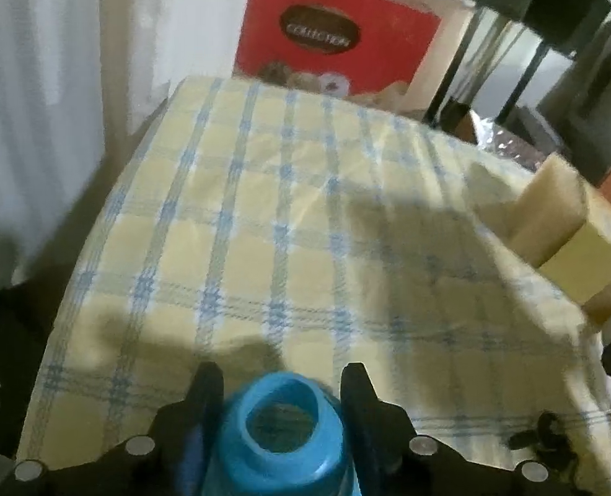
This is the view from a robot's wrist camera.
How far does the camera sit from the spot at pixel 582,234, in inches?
8.1 inches

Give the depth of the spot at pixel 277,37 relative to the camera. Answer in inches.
19.6 inches

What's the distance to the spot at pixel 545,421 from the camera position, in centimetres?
15.3 centimetres

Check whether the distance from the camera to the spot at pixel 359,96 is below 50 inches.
Yes

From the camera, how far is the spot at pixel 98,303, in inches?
5.6 inches

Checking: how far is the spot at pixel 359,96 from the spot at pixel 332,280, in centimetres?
47.5 centimetres

